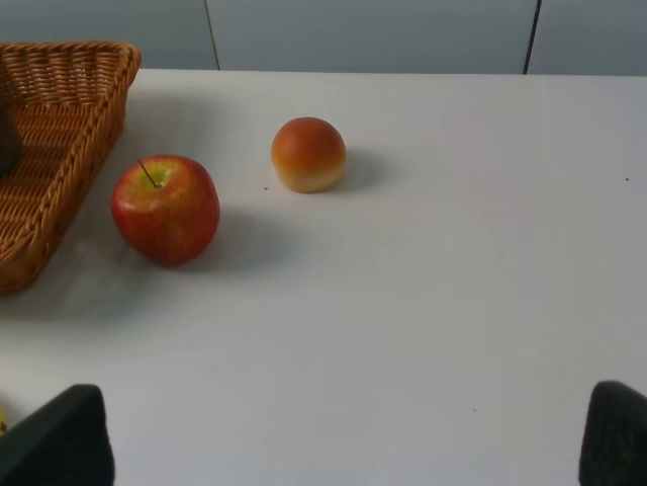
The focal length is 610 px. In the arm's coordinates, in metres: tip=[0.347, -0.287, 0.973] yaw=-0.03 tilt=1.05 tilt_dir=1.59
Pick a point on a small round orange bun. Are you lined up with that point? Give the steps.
Small round orange bun: pixel (309, 154)
Where the gripper would land if lowered vertically: below the picture
Offset right in the picture ≈ -0.035 m
Offset up in the picture ≈ 0.330 m
Picture right, in the arm's axes = (cos(yaw), sin(yaw)) = (cos(-0.03), sin(-0.03)) = (1.000, -0.030)
Picture up, in the arm's axes = (-sin(yaw), cos(yaw)) = (0.030, 1.000)
Move = offset right * picture right + offset up * picture up = -0.035 * (1.000, -0.030) + 0.330 * (0.030, 1.000) = (-0.025, 0.331) m
New position = tip + move = (0.347, -0.287) + (-0.025, 0.331) = (0.322, 0.044) m
Distance to move = sqrt((-0.025)^2 + 0.331^2) = 0.332 m
Lined up (within 0.02 m)? 0.332 >= 0.02, so no
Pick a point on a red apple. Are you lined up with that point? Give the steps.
Red apple: pixel (167, 209)
Where the gripper would land if lowered vertically: below the picture
Offset right in the picture ≈ -0.135 m
Offset up in the picture ≈ 0.246 m
Picture right, in the arm's axes = (cos(yaw), sin(yaw)) = (cos(-0.03), sin(-0.03)) = (1.000, -0.030)
Picture up, in the arm's axes = (-sin(yaw), cos(yaw)) = (0.030, 1.000)
Move = offset right * picture right + offset up * picture up = -0.135 * (1.000, -0.030) + 0.246 * (0.030, 1.000) = (-0.128, 0.250) m
New position = tip + move = (0.347, -0.287) + (-0.128, 0.250) = (0.219, -0.037) m
Distance to move = sqrt((-0.128)^2 + 0.250^2) = 0.281 m
Lined up (within 0.02 m)? 0.281 >= 0.02, so no
